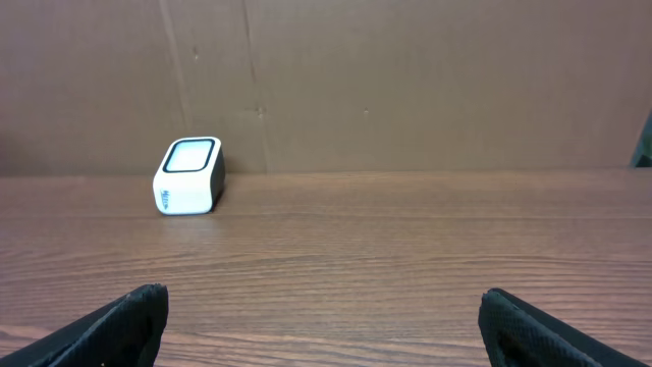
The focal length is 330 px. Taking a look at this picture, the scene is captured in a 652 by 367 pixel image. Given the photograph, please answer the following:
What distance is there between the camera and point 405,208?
0.500m

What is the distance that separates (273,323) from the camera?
0.318 meters

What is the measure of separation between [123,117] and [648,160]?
96.7 cm

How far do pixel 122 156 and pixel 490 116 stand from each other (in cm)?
71.7

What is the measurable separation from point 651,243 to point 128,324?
21.65 inches

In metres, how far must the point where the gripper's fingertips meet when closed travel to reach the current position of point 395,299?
0.267

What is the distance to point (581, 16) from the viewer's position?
493 millimetres

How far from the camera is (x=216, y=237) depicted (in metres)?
0.458

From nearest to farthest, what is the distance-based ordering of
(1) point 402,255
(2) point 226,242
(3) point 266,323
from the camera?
(3) point 266,323, (1) point 402,255, (2) point 226,242

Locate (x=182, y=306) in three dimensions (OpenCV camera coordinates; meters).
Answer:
(-0.147, 0.130, 0.344)

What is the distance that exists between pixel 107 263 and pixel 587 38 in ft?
2.491

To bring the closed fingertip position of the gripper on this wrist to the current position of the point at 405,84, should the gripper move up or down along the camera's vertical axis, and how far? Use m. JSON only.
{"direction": "up", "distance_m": 0.202}

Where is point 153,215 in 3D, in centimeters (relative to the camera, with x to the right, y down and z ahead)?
(-26.9, 5.3, 52.2)

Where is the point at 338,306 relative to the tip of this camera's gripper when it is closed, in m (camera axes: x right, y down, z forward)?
(0.016, 0.090, 0.238)

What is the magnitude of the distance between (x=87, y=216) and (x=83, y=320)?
22.33 inches

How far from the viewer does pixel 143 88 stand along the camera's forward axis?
613mm

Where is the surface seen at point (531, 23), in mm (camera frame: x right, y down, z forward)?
(321, -244, 504)

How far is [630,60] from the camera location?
1.679ft

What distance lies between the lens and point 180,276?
15.18 inches

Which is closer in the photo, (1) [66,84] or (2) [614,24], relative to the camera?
(2) [614,24]

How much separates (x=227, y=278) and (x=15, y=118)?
64.4 cm

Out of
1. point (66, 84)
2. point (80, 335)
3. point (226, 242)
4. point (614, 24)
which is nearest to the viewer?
point (80, 335)

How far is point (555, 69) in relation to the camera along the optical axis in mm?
527

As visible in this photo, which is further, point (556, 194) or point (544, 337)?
point (556, 194)

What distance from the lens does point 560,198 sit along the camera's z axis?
50.5cm

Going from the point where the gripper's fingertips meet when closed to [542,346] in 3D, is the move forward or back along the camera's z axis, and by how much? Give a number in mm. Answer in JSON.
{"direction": "back", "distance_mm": 27}

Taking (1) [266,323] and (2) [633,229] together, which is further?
(2) [633,229]
